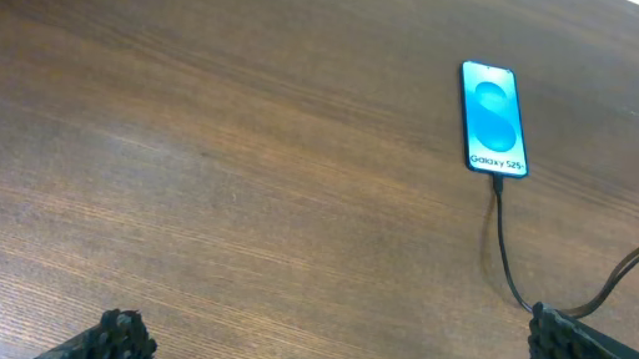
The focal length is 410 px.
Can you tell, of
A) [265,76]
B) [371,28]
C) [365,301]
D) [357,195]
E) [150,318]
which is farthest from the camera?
[371,28]

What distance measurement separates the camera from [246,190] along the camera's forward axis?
396mm

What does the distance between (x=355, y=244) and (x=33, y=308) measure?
10.62 inches

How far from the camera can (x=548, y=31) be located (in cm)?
57.8

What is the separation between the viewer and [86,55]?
0.425 metres

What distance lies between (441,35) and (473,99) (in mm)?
106

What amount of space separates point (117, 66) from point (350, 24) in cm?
27.0

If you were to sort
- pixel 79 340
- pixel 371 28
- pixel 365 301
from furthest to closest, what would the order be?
1. pixel 371 28
2. pixel 365 301
3. pixel 79 340

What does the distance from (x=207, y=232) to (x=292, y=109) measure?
0.160 meters

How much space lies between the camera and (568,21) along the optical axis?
59.6cm

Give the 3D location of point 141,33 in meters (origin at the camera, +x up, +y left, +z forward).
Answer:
(0.157, 0.190, 0.448)

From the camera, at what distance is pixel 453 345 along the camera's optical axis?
1.209 feet

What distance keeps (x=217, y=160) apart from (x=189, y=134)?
40 mm

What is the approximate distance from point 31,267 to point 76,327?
0.063 meters

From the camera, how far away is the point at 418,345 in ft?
1.192

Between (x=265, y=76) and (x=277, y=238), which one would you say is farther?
(x=265, y=76)

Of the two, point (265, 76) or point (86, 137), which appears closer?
point (86, 137)

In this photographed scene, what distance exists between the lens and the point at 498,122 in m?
0.481

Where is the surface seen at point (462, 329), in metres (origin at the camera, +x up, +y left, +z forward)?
(-0.144, -0.137, 0.376)

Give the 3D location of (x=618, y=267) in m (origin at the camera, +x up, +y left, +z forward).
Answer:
(-0.100, -0.341, 0.436)

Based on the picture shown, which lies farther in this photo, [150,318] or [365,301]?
[365,301]

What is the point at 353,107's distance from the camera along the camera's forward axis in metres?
0.459

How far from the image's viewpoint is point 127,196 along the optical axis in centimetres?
37.4
